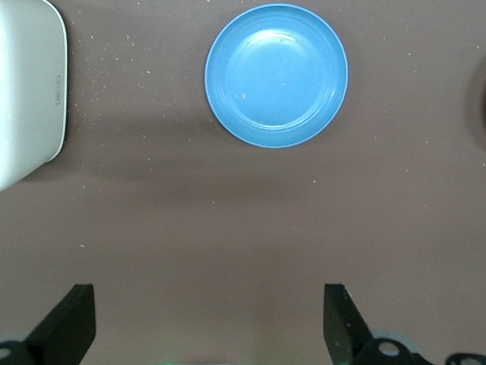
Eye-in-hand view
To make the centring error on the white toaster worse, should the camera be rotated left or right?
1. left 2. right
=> 2
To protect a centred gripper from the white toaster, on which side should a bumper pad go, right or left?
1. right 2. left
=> 2
